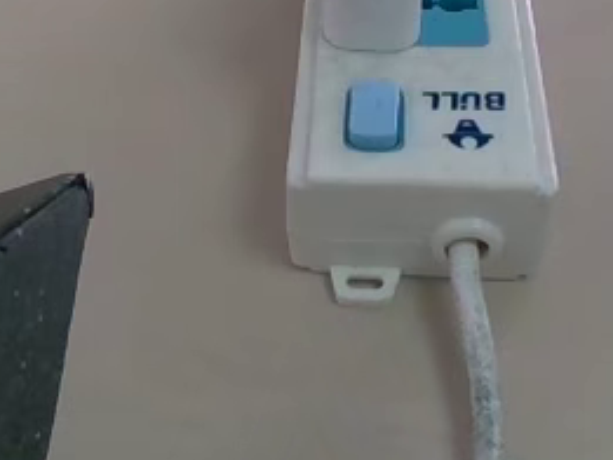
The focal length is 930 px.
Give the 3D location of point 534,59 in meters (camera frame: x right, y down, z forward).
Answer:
(0.054, -0.041, 0.218)

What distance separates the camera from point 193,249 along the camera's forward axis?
229mm

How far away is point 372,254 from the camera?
0.702 feet

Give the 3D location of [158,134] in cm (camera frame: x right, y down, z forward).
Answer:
(-4.0, -2.6, 25.2)

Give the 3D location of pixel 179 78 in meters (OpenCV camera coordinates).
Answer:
(-0.037, -0.044, 0.265)

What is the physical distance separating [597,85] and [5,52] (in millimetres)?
174

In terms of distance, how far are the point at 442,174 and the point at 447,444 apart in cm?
5.6

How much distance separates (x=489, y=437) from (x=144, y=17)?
16.4cm

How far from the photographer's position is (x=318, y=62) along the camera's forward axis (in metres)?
0.217

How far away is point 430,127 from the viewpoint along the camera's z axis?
0.204 meters

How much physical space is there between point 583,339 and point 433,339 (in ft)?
0.111

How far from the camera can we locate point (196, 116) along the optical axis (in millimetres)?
256

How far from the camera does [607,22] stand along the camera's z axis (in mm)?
276

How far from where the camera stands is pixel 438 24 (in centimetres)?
22.3

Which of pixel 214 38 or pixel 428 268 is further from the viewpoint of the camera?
pixel 214 38

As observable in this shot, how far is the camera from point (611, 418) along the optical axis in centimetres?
20.0

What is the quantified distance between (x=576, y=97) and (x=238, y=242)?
10.5cm

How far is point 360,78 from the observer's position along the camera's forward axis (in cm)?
21.3

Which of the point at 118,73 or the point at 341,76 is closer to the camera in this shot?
the point at 341,76

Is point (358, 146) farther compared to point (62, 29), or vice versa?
point (62, 29)

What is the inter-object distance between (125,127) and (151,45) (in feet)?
0.110
